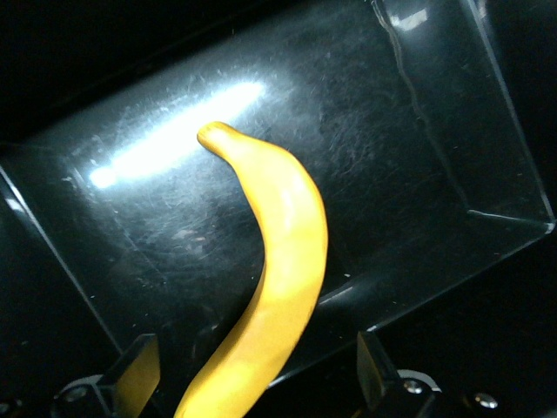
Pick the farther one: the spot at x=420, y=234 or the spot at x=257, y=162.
the spot at x=420, y=234

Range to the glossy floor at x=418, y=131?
roughly 21.6 centimeters

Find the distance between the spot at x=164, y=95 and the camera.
roughly 19.7 centimeters

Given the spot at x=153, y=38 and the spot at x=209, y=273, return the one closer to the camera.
the spot at x=153, y=38

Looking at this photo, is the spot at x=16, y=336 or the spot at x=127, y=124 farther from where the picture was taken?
the spot at x=127, y=124

